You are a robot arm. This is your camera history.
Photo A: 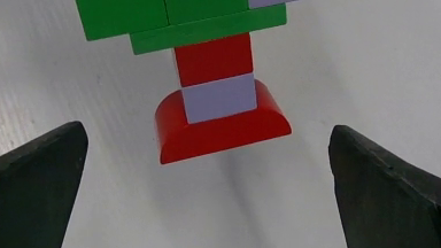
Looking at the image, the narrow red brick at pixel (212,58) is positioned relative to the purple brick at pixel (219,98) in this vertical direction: up.
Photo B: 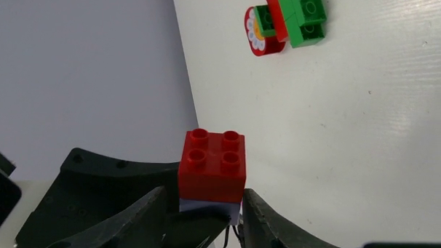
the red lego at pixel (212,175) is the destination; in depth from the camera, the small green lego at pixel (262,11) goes closer
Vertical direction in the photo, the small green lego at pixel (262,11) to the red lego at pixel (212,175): down.
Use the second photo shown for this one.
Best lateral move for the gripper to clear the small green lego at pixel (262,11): left.
